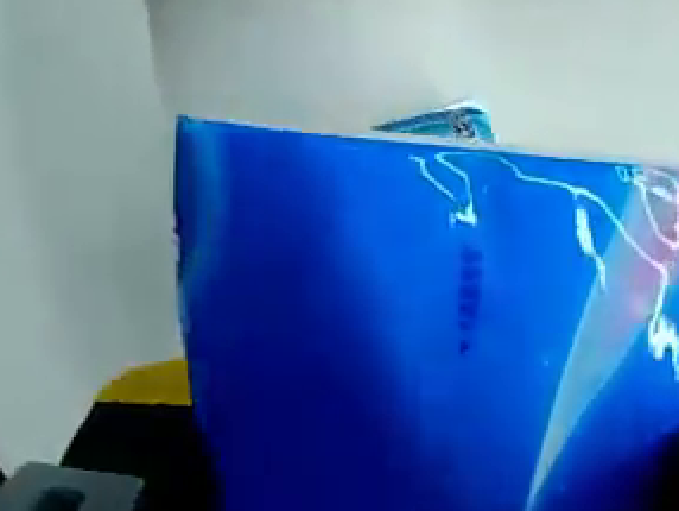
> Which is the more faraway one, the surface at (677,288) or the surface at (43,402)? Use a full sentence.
Between the surface at (677,288) and the surface at (43,402), the greater distance from the camera belongs to the surface at (43,402).
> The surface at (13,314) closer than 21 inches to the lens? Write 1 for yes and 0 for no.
1
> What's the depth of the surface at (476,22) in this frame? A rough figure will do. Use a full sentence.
From the look of it, the surface at (476,22) is 9 inches from the camera.
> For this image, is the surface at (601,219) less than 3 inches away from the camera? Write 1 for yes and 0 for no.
1
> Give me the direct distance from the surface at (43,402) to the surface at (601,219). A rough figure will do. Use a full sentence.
distance from the surface at (43,402) to the surface at (601,219) is roughly 12 inches
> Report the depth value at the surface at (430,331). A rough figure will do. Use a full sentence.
From where the picture was taken, the surface at (430,331) is about 3 inches away.
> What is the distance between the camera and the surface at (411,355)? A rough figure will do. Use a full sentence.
The surface at (411,355) lies at roughly 3 inches from the camera.
